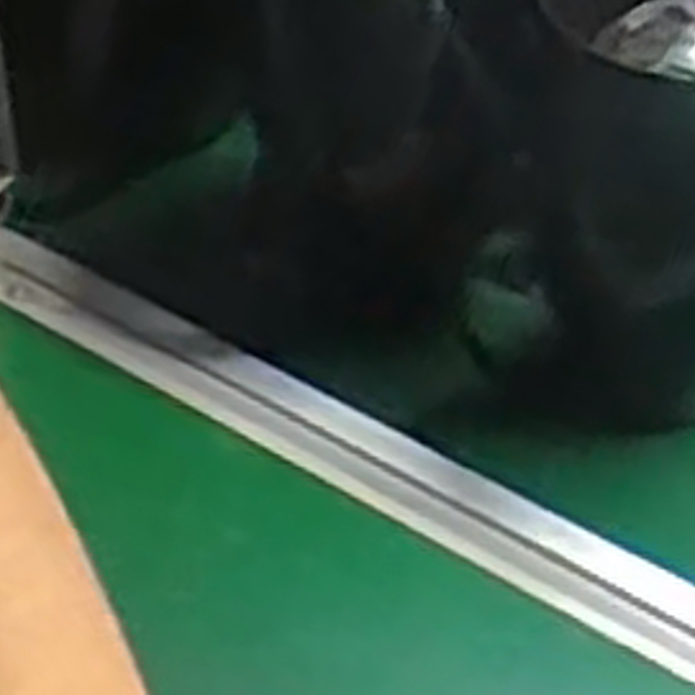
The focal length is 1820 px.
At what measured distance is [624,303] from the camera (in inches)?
30.73

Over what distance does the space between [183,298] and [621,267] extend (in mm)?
205

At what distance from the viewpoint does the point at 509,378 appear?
0.80 metres

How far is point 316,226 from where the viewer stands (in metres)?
0.83

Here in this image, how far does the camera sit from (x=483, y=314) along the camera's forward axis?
0.81m

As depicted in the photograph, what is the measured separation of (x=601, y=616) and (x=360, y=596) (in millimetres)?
95

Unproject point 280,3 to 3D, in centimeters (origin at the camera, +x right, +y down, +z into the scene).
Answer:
(-3.0, -15.2, 82.0)

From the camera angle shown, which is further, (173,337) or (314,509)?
(173,337)

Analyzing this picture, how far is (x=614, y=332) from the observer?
784mm

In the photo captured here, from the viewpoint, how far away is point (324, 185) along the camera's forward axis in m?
0.84

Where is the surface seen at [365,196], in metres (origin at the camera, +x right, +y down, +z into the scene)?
(0.008, -0.068, 0.830)

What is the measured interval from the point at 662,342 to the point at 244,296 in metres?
0.19

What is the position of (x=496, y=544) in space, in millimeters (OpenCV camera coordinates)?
(60, 80, 730)

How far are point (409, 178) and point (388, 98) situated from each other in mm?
36

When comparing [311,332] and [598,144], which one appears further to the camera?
[311,332]

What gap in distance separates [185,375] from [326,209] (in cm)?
10.1

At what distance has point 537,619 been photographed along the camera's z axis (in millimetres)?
708

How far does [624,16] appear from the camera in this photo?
28.67 inches

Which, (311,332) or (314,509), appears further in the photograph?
(311,332)

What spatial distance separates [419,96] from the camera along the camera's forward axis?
788 mm

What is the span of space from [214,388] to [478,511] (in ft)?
0.46
